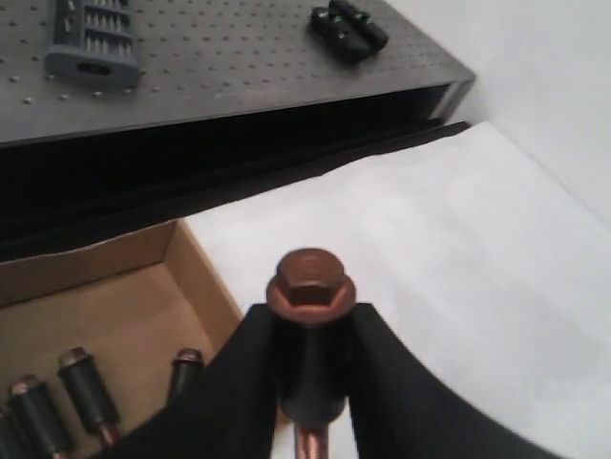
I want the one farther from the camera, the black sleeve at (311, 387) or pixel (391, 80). pixel (391, 80)
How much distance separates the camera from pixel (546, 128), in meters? 0.687
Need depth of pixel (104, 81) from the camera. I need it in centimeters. 44.0
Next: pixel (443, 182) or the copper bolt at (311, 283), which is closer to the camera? copper bolt at (311, 283)
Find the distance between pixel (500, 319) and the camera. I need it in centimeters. 50.7
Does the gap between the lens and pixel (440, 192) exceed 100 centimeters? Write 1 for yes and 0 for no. 0
